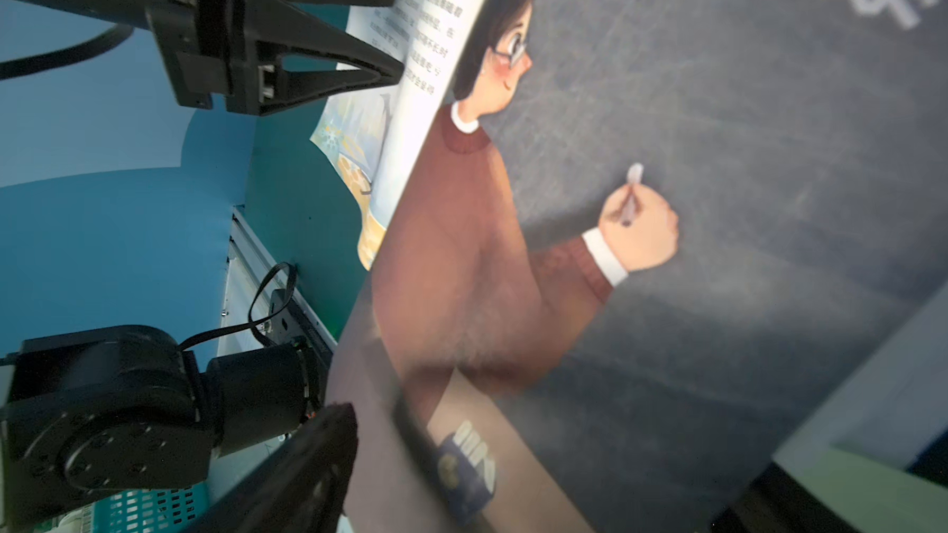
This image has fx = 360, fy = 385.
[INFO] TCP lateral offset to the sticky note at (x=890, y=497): Right: 3.6 inches.
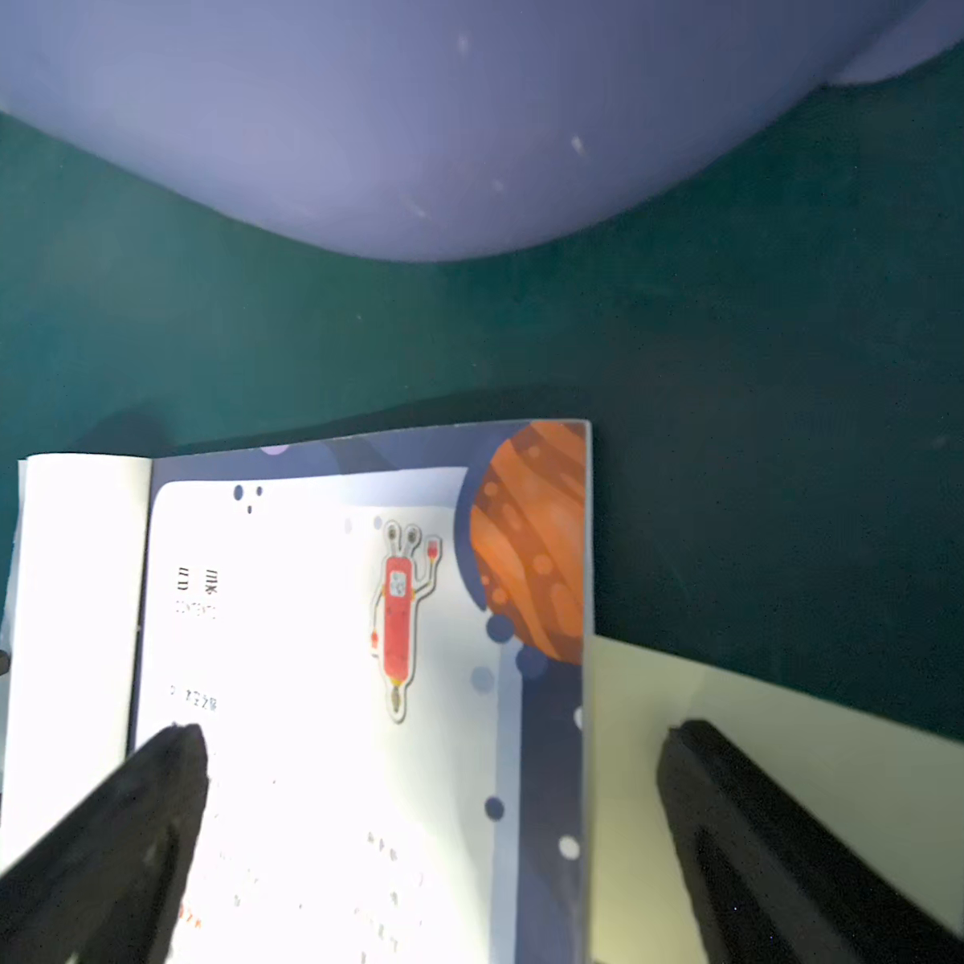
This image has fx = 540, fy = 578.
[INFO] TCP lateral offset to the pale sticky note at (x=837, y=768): Right: 2.7 inches.
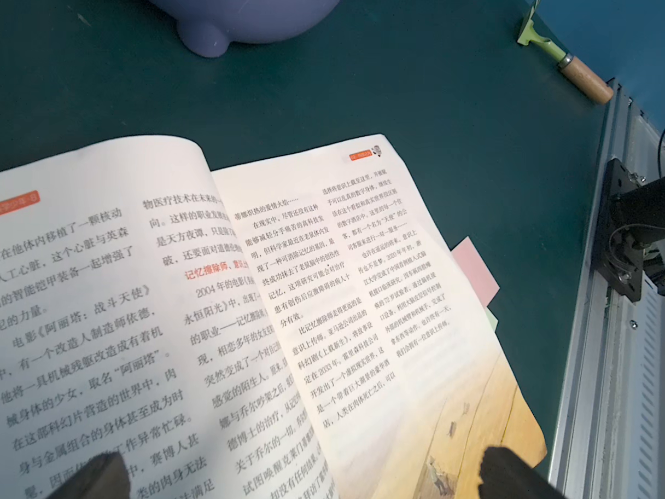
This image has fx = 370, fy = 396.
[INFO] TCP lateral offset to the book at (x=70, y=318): Left: 3.9 inches.
